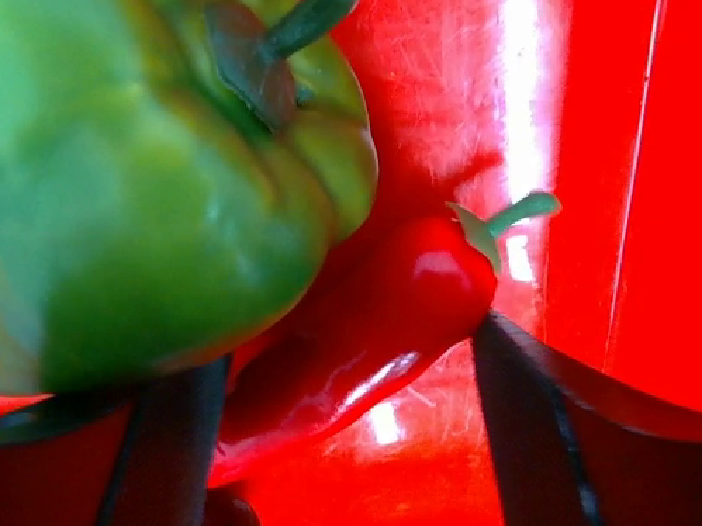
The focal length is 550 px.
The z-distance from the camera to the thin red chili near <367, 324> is 4.9 in.
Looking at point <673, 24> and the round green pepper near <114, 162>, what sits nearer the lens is the round green pepper near <114, 162>.
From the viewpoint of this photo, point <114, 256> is 2.8 in away.
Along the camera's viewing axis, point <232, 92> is 3.0 in out.
